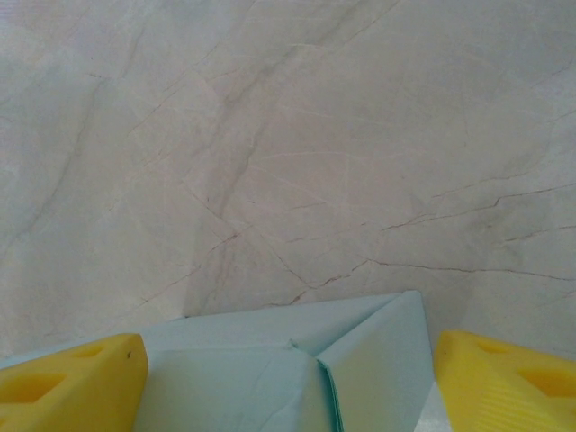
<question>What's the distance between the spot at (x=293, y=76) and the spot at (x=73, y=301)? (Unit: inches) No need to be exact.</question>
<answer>11</answer>
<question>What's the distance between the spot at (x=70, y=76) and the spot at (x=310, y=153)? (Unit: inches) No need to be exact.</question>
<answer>10</answer>
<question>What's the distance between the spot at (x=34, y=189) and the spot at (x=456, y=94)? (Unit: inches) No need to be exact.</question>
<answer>15</answer>
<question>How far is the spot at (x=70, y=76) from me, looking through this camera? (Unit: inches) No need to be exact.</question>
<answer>12</answer>
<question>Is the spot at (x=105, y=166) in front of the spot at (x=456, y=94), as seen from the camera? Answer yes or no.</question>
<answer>no</answer>
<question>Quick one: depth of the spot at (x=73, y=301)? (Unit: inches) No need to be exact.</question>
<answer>12</answer>
